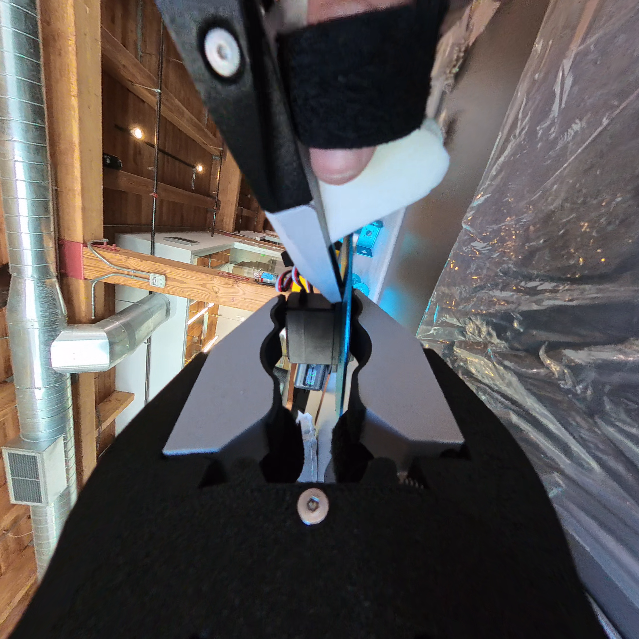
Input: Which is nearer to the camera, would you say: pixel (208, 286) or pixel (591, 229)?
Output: Pixel (591, 229).
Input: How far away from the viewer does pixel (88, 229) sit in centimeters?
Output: 242.7 cm.
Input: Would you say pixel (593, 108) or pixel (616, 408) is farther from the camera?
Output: Pixel (593, 108).
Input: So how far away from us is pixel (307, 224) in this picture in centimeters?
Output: 8.6 cm.
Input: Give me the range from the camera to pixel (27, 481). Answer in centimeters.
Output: 250.4 cm.
